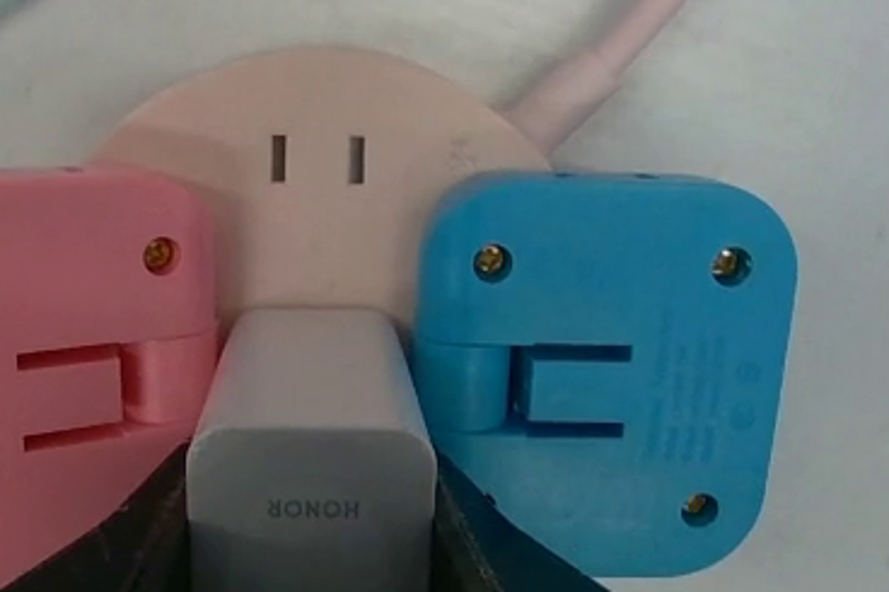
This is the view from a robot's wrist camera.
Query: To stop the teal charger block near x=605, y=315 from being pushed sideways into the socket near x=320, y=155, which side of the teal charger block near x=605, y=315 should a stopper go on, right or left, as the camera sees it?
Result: Left.
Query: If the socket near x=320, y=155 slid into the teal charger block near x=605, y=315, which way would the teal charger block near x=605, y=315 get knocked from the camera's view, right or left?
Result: Right.
